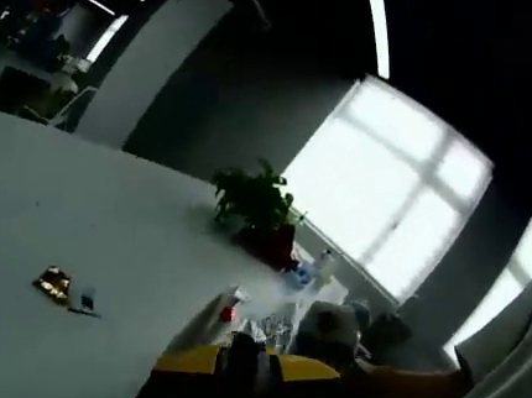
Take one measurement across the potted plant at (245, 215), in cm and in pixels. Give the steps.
True size ≈ 33.4 cm
Opposite edges: (215, 216), (291, 214)
Size in pixels = √((291 - 215)² + (216 - 214)²) = 76 px
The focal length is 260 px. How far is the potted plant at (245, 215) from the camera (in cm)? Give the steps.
Depth = focal length × true size / size in pixels = 260 × 33.4 / 76 = 114.3 cm
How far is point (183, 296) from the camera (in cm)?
57.3
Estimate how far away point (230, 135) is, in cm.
279.6
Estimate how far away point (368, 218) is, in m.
2.279
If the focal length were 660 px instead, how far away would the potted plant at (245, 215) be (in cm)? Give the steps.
Depth = focal length × true size / size in pixels = 660 × 33.4 / 76 = 290.1 cm
